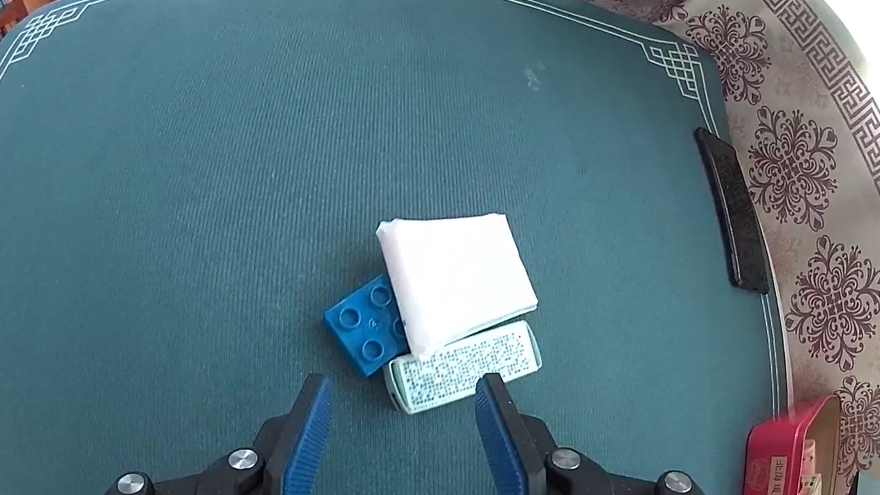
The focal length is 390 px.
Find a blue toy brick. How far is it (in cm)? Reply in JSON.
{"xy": [365, 322], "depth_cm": 15.7}
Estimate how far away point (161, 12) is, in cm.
20.0
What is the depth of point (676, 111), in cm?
29.0
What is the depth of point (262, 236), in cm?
17.7
